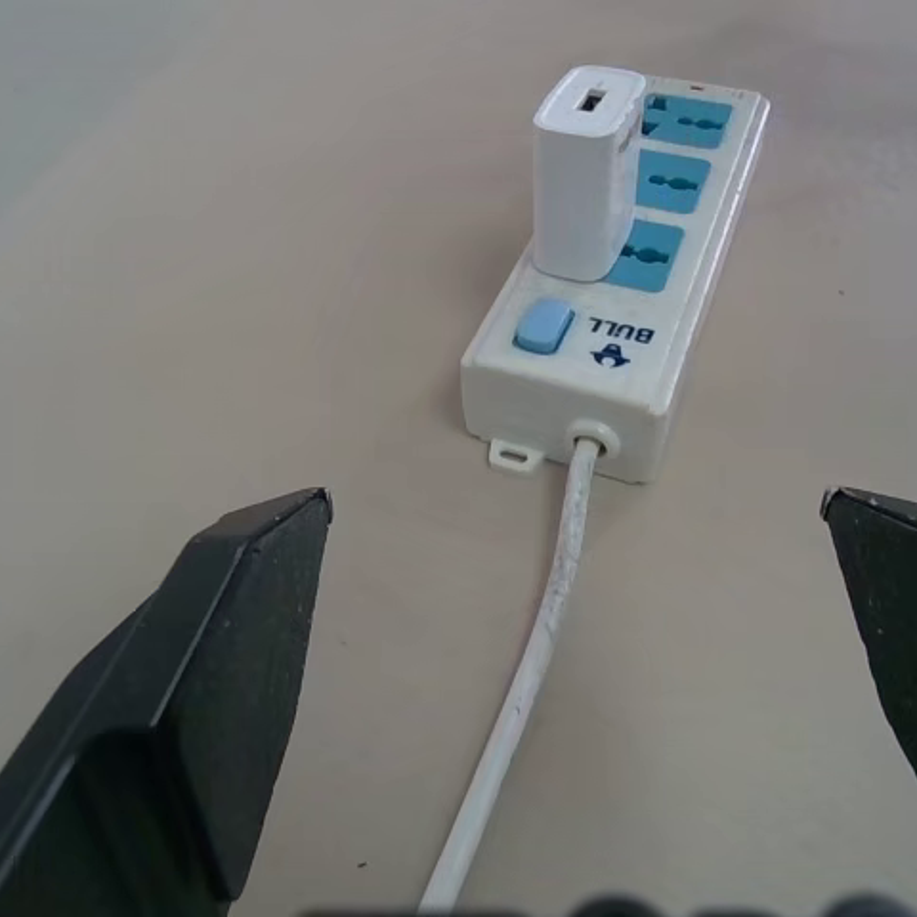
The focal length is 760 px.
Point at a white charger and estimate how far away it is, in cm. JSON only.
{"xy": [585, 151], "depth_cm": 18.6}
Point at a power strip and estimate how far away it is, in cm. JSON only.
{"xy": [568, 362], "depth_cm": 19.5}
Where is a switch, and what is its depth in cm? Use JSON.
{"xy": [543, 325], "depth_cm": 19.8}
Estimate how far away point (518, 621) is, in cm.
18.4
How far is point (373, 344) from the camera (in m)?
0.24
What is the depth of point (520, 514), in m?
0.20
